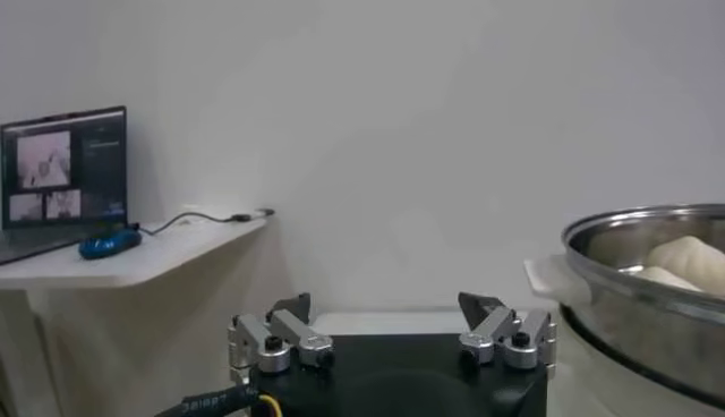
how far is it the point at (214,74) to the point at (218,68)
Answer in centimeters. ~1.3 cm
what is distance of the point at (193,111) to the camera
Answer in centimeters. ~76.7 cm
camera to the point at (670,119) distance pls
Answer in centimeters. ~56.9 cm
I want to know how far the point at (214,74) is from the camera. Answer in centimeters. ~74.1 cm
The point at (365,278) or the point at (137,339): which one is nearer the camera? The point at (365,278)
